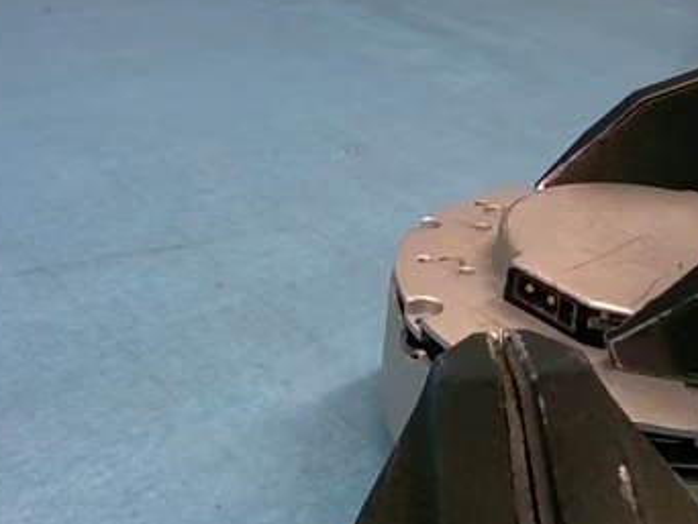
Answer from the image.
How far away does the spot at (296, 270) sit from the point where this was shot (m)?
Around 0.222 meters
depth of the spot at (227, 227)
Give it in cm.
Around 23.8 centimeters
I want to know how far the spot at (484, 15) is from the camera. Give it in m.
Around 0.494 meters
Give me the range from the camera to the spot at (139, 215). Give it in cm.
Around 23.8 centimeters
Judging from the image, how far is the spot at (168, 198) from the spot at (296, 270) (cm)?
Around 5.3 centimeters
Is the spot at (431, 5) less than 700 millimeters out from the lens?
Yep
